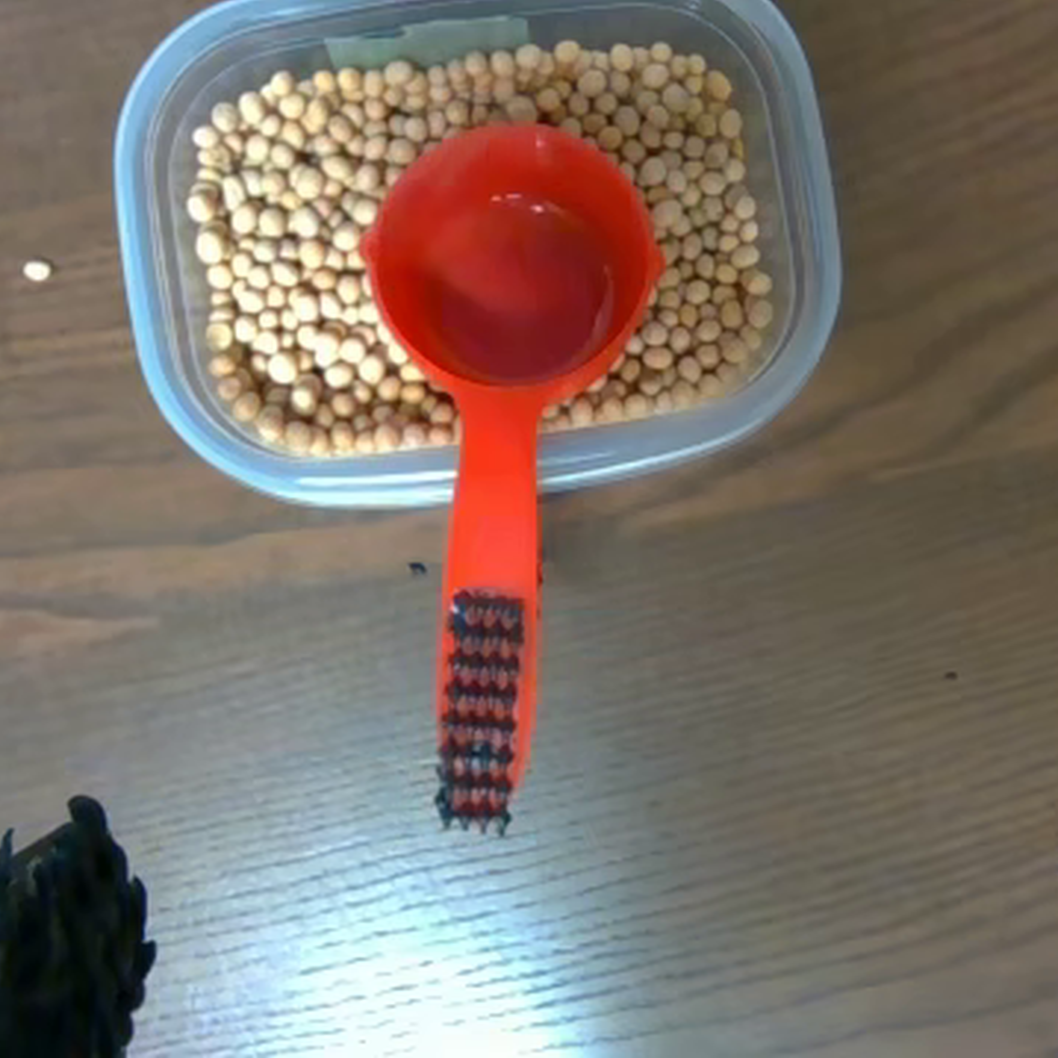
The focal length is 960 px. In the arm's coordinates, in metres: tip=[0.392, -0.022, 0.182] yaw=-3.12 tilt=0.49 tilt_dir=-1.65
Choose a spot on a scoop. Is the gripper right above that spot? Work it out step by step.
Scoop: pixel (508, 249)
Where the gripper would land: (542, 679)
Gap right in the image ≈ -0.010 m
Gap up in the image ≈ 0.107 m
Image right, in the arm's axes = (cos(yaw), sin(yaw)) = (cos(-3.12), sin(-3.12)) = (-1.000, -0.022)
Image up, in the arm's axes = (-sin(yaw), cos(yaw)) = (0.022, -1.000)
Move = gap right × image right + gap up × image up = -0.010 × (-1.000, -0.022) + 0.107 × (0.022, -1.000) = (0.012, -0.107) m
Goal = tip + move = (0.392, -0.022) + (0.012, -0.107) = (0.404, -0.129) m
Length of the move = √(0.012² + (-0.107)²) = 0.108 m
Lined up (within 0.02 m)? 0.108 ≥ 0.02, so no
